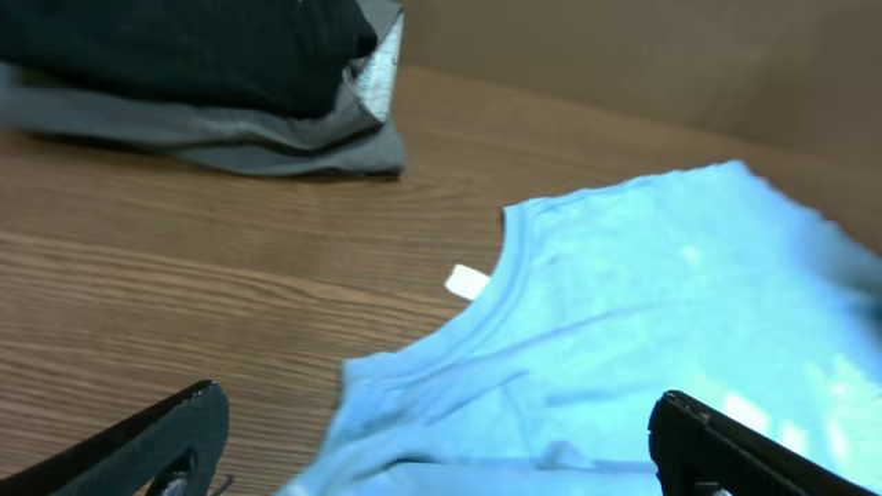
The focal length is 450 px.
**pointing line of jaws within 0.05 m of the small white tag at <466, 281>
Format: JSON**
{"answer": false}

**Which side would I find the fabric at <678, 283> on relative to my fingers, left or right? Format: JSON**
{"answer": "right"}

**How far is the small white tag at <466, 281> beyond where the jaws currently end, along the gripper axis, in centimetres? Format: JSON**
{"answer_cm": 18.4}

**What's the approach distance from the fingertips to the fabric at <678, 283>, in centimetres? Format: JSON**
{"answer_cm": 22.4}

